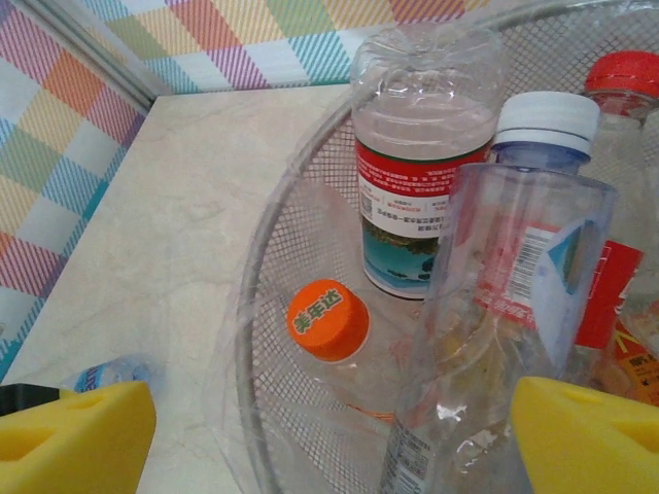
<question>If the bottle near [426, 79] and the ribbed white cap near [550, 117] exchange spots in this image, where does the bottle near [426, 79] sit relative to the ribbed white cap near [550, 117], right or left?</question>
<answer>Right.</answer>
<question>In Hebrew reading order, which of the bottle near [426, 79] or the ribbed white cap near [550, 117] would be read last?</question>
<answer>The bottle.</answer>
